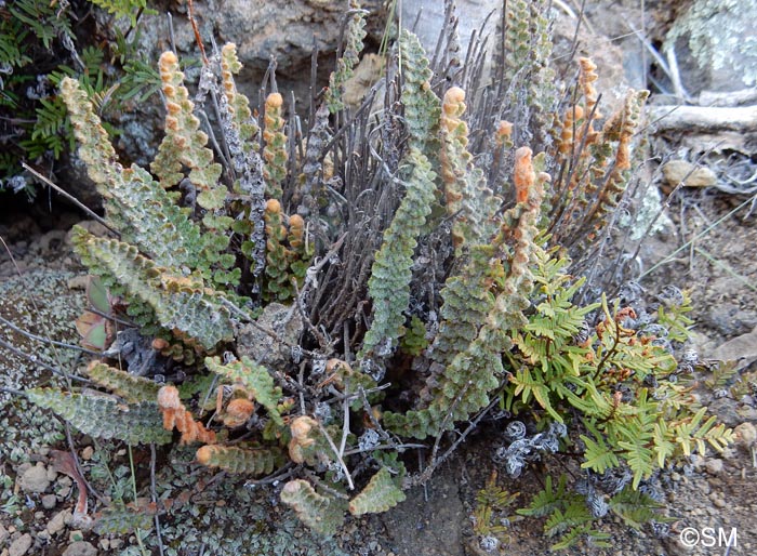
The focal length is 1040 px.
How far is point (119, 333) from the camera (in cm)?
44.8
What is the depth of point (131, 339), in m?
0.451
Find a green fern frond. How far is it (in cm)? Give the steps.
Position in the image: (397, 260)
Edge pixels: (373, 357), (423, 156)
Size in pixels = sqrt((423 - 373)^2 + (357 - 156)^2) = 207 px
True size: about 8.1 cm
Depth = focal length * true size / size in pixels = 1040 * 8.1 / 207 = 40.7 cm
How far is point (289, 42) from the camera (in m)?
0.552
